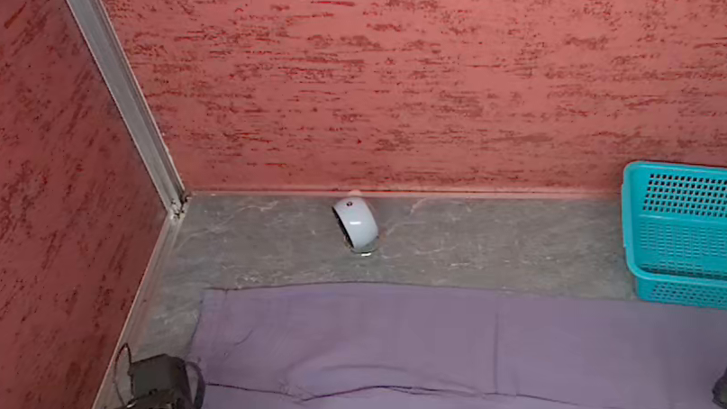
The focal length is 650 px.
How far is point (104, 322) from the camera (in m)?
1.040
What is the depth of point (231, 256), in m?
1.143
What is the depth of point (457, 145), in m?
1.177
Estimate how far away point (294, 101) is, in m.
1.105
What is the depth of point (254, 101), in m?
1.108
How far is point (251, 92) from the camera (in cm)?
109.4
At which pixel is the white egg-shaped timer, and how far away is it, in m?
(354, 215), 1.089 m
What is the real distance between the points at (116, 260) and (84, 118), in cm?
23.6
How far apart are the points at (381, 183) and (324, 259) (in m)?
0.205
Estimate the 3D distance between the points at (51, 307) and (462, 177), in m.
0.702
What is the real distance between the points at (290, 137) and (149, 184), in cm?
28.4
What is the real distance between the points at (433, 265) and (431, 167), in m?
0.203
